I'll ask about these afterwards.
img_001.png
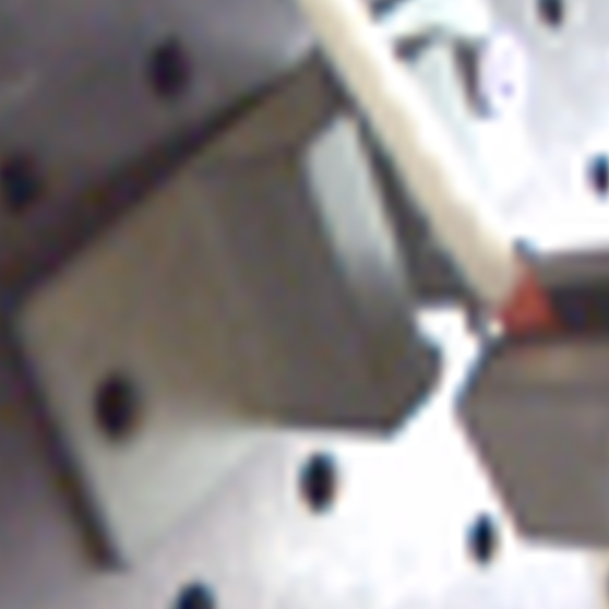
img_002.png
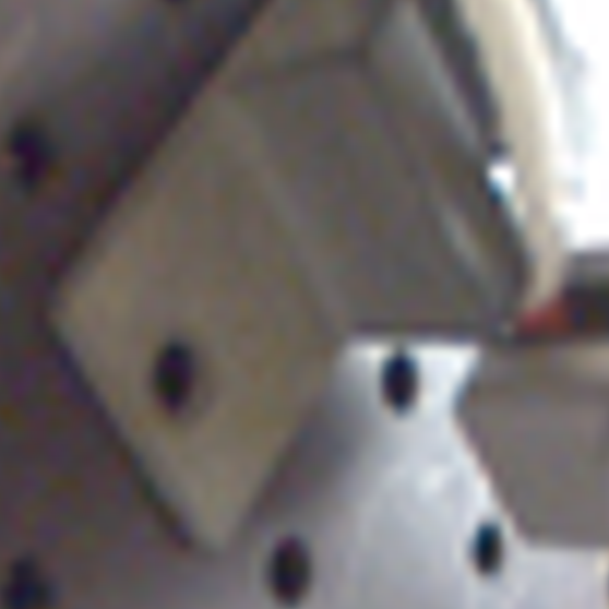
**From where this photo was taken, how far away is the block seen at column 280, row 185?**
14.7 centimetres

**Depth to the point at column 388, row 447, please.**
16.4 centimetres

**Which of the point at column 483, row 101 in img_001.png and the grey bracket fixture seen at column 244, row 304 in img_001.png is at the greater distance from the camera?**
The point at column 483, row 101 in img_001.png

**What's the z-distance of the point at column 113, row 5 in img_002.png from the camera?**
13.9 centimetres

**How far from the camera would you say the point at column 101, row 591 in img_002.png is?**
13.8 centimetres

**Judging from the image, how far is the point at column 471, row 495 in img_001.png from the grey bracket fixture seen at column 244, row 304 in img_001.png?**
5.4 centimetres

